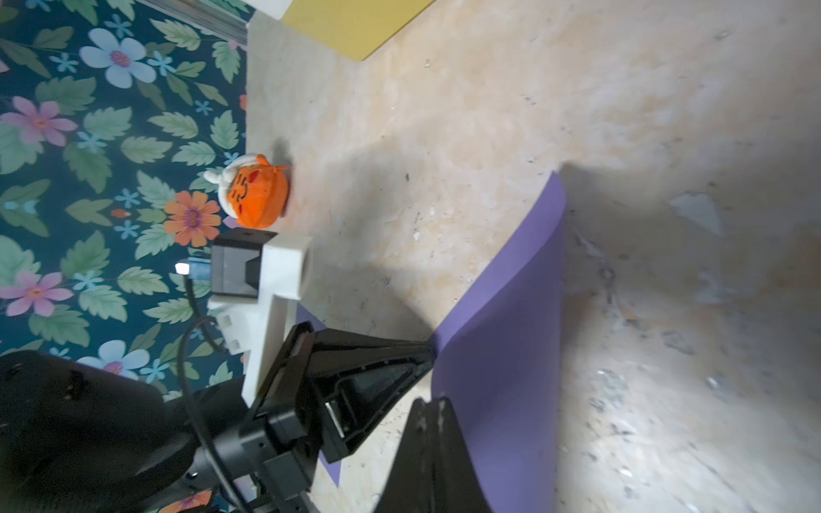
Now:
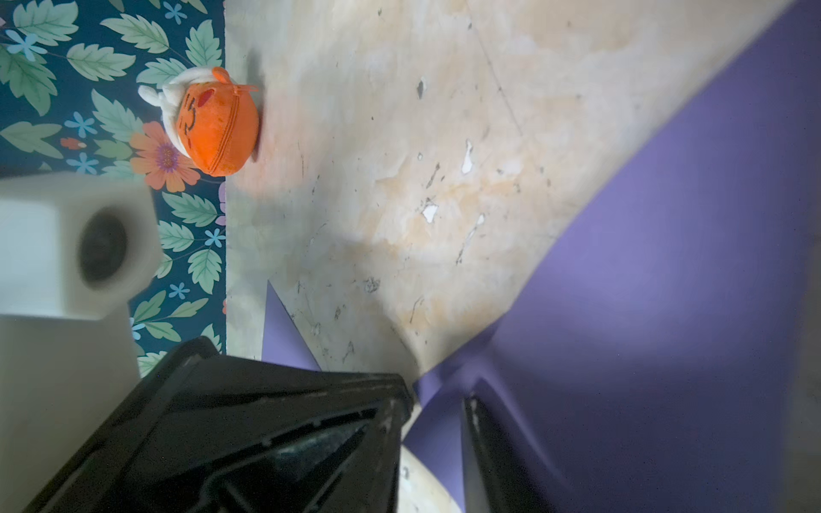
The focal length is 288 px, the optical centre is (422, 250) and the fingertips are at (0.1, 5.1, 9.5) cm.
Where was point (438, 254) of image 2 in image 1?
[422, 255]
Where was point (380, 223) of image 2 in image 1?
[389, 245]
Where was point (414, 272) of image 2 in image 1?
[410, 266]
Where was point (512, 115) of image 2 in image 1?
[448, 190]
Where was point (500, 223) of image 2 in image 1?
[448, 235]
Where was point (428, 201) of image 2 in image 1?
[415, 230]
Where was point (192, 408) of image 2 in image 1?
[325, 350]
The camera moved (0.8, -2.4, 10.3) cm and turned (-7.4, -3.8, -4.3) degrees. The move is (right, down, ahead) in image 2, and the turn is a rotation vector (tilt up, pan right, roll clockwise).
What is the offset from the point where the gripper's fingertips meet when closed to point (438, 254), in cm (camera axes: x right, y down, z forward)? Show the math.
In image 1: (422, 255)
Lens distortion: small
Without the rotation = (422, 255) rotated by (7.4, 3.8, 4.3) degrees = (442, 218)
Shift in y = 218 - 254 = -36 px
Pixels from centre = 218 - 250 = -32 px
Depth = (focal length · move down - pixels from centre · move ahead) / shift = (288 · (-2.4) - (-32) · 10.3) / (-36) = (-691.2 - (-329.6)) / (-36) = -361.6 / (-36) = 10.0 cm
Right of the camera = (x - centre x) · depth / focal length = (438 - 422) · 10.0 / 288 = 0.6 cm
Down from the camera = (y - centre y) · depth / focal length = (254 - 250) · 10.0 / 288 = 0.1 cm
From the fingertips = (right, down, depth) - fingertips = (0.6, 0.1, 10.0) - (0.1, 5.1, 9.5) = (0.5, -5.0, 0.5) cm
Would closing now pinch that exact spot? no
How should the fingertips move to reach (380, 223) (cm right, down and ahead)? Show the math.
In image 1: (389, 245)
Lens distortion: small
Without the rotation = (389, 245) rotated by (7.4, 3.8, 4.3) degrees = (410, 206)
Shift in x = 410 - 380 = 30 px
Pixels from centre = 410 - 422 = -12 px
Depth = (focal length · move right - pixels from centre · move ahead) / shift = (288 · 0.8 - (-12) · 10.3) / 30 = (230.4 - (-123.6)) / 30 = 354 / 30 = 11.8 cm
Right of the camera = (x - centre x) · depth / focal length = (380 - 422) · 11.8 / 288 = -1.7 cm
Down from the camera = (y - centre y) · depth / focal length = (223 - 250) · 11.8 / 288 = -1.1 cm
From the fingertips = (right, down, depth) - fingertips = (-1.7, -1.1, 11.8) - (0.1, 5.1, 9.5) = (-1.8, -6.2, 2.3) cm
Would closing now pinch that exact spot? no
